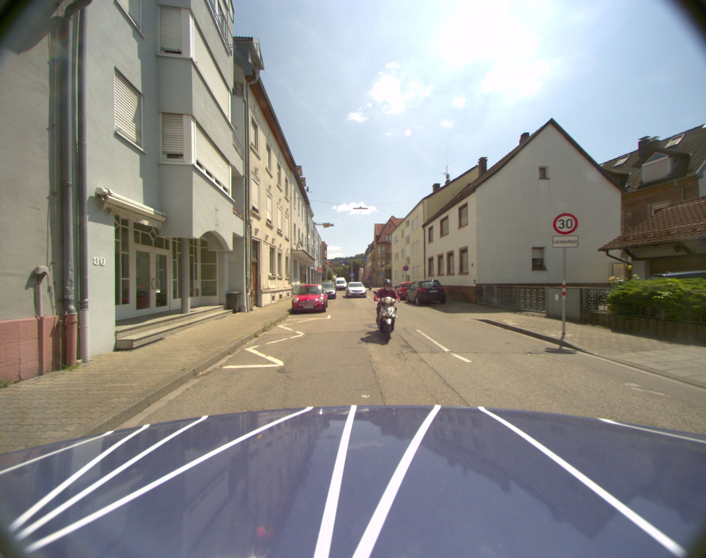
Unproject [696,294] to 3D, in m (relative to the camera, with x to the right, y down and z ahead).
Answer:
(7.96, 0.30, 5.76)

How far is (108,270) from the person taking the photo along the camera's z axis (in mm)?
4970

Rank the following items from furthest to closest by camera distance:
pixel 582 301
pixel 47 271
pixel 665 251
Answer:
pixel 665 251 > pixel 582 301 > pixel 47 271

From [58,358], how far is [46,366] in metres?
0.16

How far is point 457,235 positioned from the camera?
17.4 meters

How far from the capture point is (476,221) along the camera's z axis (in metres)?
15.0

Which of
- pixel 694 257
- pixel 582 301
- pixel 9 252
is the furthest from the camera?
pixel 694 257

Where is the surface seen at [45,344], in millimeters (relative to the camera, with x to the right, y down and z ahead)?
(-4790, 965, 3842)

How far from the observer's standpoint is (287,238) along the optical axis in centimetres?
2004

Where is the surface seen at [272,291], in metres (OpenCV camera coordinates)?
(-5.11, 0.61, 15.41)

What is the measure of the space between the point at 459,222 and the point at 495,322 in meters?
10.2

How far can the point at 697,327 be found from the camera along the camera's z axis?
18.4ft

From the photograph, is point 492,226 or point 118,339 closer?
point 118,339

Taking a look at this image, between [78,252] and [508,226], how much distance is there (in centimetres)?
1799

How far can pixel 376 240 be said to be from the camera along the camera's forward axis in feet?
224

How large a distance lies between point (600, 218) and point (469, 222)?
8319mm

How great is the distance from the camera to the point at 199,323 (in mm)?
8017

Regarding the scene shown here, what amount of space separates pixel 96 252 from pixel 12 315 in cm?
156

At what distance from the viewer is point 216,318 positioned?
907 cm

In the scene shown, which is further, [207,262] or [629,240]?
[629,240]

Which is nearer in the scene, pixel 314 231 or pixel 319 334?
pixel 319 334

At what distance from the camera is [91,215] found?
460 cm

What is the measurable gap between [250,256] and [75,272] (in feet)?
25.5
